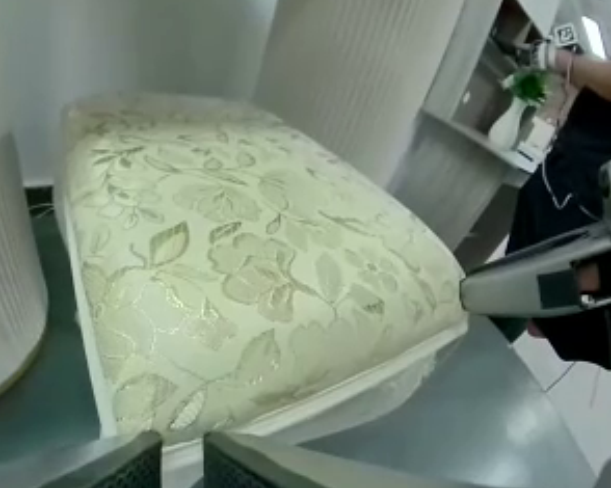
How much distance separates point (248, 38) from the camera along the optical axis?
59.2 cm

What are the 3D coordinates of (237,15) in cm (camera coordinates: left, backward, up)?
(9.7, -56.0, 45.6)

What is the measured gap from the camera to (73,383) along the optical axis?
35.1 centimetres

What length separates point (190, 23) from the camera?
561 mm

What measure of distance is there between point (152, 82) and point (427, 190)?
1060 mm

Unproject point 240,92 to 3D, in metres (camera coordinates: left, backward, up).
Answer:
(0.125, -0.670, 0.339)

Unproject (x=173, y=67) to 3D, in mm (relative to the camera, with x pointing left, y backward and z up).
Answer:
(253, -602, 393)

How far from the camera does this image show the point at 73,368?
36.7cm

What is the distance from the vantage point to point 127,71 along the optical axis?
0.56 m

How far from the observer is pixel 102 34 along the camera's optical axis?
492 mm

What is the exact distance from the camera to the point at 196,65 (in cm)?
61.6

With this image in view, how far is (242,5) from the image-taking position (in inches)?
21.57

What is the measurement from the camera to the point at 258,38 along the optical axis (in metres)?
0.59
